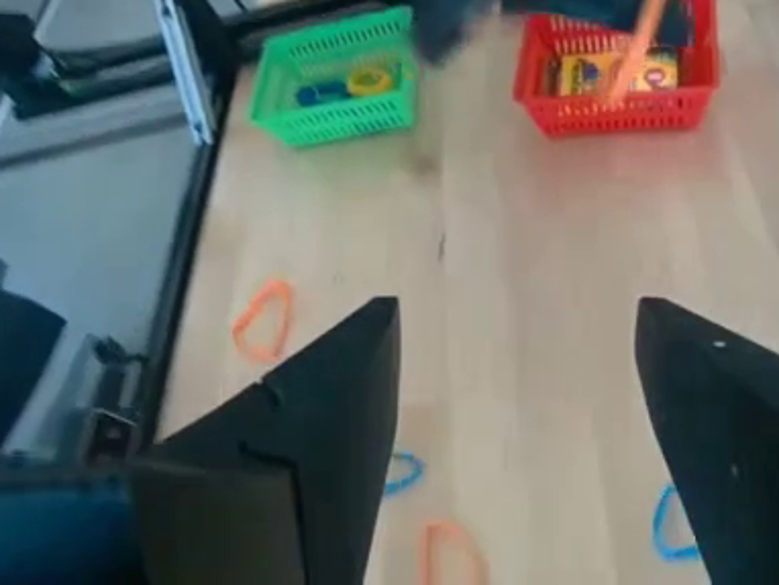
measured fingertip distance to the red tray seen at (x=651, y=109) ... 43.0 cm
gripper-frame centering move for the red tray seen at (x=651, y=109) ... right 13.2 cm and down 4.7 cm
